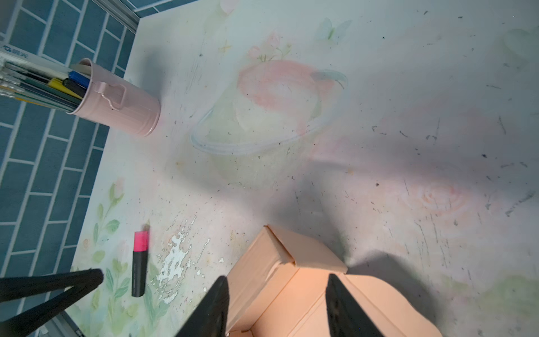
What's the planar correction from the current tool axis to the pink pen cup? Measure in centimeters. Left 28 centimetres and up 4 centimetres
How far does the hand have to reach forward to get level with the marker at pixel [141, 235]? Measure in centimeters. 21 centimetres
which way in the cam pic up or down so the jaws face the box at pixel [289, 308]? Down
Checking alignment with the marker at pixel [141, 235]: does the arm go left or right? Left
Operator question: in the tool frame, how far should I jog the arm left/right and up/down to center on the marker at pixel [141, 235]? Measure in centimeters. Left 25 centimetres and down 17 centimetres
